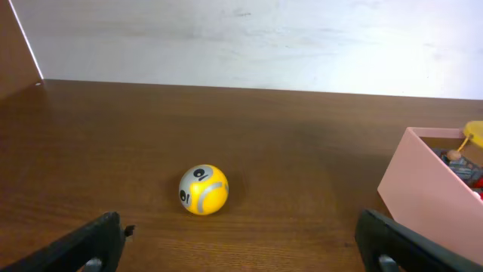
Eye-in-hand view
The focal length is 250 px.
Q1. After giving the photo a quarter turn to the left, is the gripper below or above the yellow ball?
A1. above

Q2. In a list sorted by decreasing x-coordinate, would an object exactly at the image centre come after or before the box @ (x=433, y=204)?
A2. after

